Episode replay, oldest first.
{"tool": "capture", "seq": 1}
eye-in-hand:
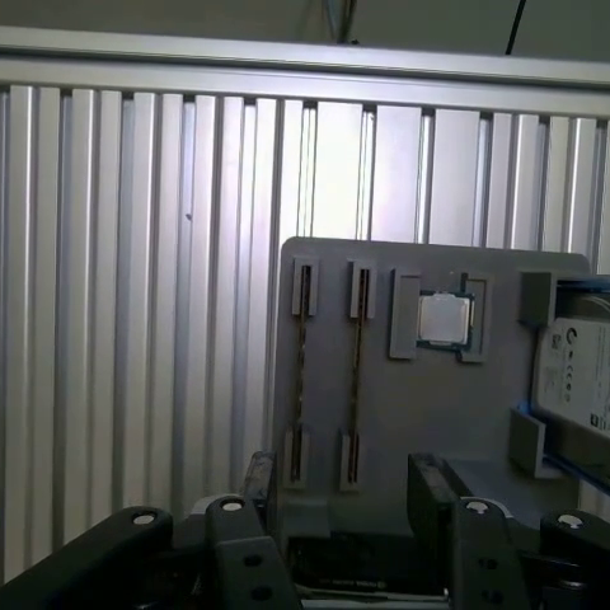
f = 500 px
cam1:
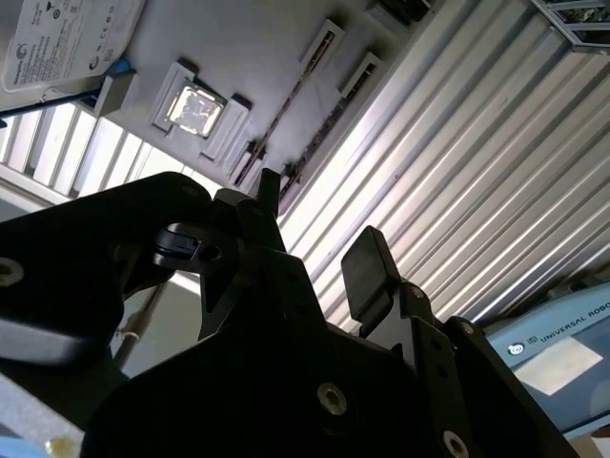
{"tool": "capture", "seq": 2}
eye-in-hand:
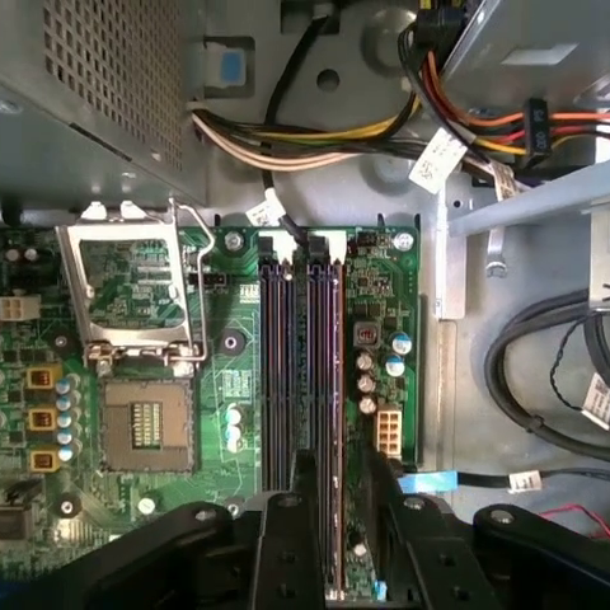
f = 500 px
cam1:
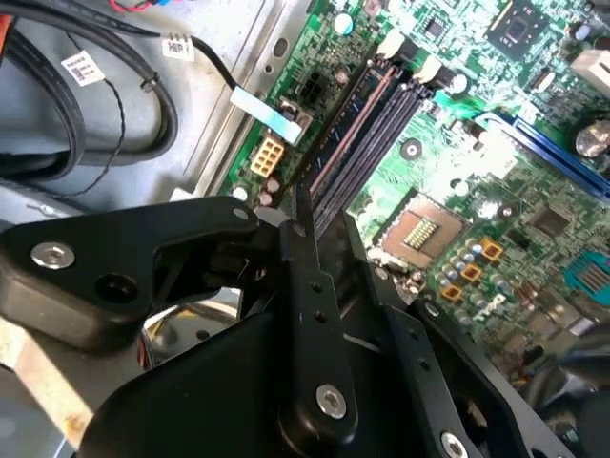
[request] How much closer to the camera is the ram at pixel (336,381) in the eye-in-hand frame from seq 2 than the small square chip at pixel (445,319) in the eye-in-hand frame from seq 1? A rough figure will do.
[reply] 12 cm
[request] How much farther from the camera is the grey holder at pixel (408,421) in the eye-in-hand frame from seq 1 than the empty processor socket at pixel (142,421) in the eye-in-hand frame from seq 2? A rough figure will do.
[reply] 12 cm
